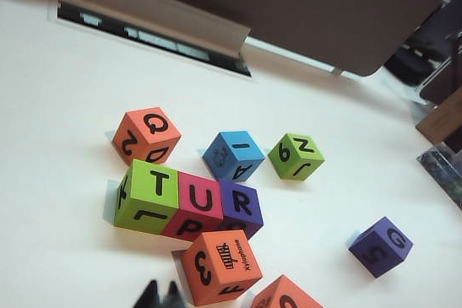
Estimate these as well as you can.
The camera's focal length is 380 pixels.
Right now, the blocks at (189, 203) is 0.29 meters from the gripper tips.
